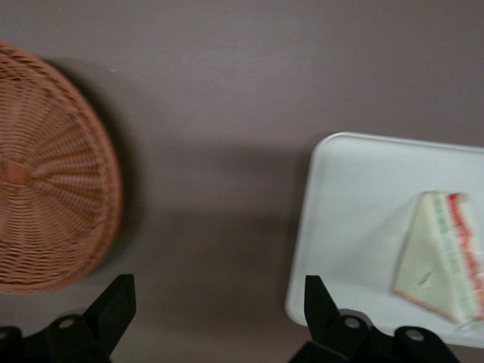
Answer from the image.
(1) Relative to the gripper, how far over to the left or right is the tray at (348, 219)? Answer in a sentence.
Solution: Lining my fingers up with the tray at (348, 219) takes a sideways move of 14.3 centimetres right.
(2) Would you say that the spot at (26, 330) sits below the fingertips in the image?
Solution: Yes.
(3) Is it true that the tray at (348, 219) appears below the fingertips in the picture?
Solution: No.
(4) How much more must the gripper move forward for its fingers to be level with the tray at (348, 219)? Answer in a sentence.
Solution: The approach-axis offset between the TCP and the tray at (348, 219) is 20.1 centimetres.
